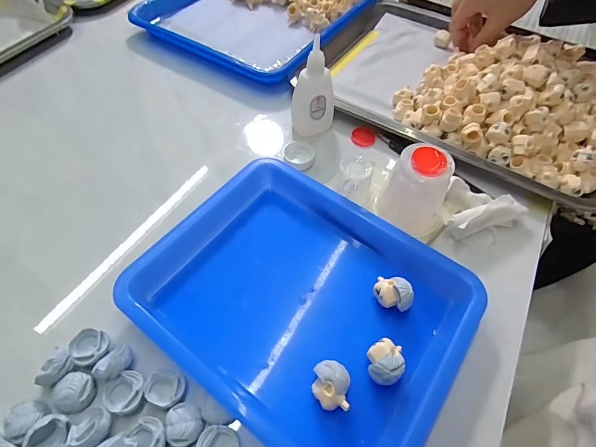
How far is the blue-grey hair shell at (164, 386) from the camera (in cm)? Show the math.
Endpoints: (144, 389), (186, 389)
Real size ≈ 2.7 cm
Size in the image = 186 - 144 = 42 px
Focal length ≈ 350 px
Depth = focal length × real size / size in the image = 350 × 2.7 / 42 = 22.5 cm
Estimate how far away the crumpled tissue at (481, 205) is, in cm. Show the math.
Endpoints: (446, 205), (523, 205)
Real size ≈ 6.7 cm
Size in the image = 523 - 446 = 77 px
Depth = focal length × real size / size in the image = 350 × 6.7 / 77 = 30.5 cm
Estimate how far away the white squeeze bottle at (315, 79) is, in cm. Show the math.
Endpoints: (315, 34), (315, 135)
Real size ≈ 9.9 cm
Size in the image = 135 - 34 = 101 px
Depth = focal length × real size / size in the image = 350 × 9.9 / 101 = 34.3 cm
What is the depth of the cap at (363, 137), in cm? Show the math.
Endpoints: (350, 137), (376, 137)
Real size ≈ 2.7 cm
Size in the image = 376 - 350 = 26 px
Depth = focal length × real size / size in the image = 350 × 2.7 / 26 = 36.3 cm
